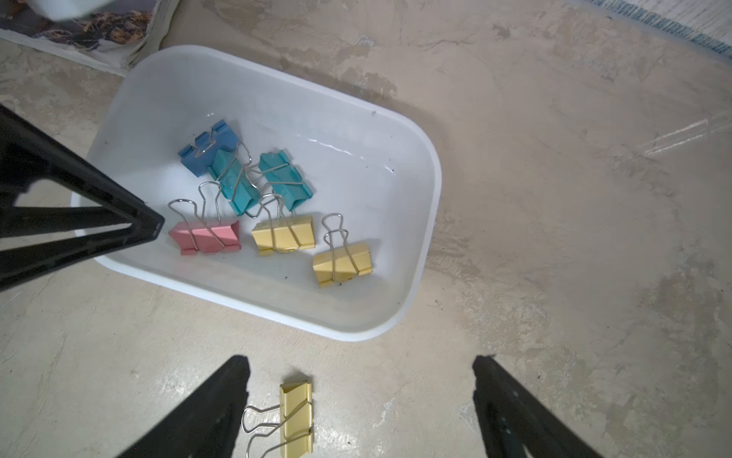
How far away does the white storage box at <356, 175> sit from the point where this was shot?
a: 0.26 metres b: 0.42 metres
a
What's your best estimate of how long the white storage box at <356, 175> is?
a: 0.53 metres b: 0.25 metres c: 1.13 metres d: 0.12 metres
b
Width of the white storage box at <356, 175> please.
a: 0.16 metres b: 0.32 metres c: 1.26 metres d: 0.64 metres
a
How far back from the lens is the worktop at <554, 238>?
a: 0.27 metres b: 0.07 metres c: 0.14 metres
a
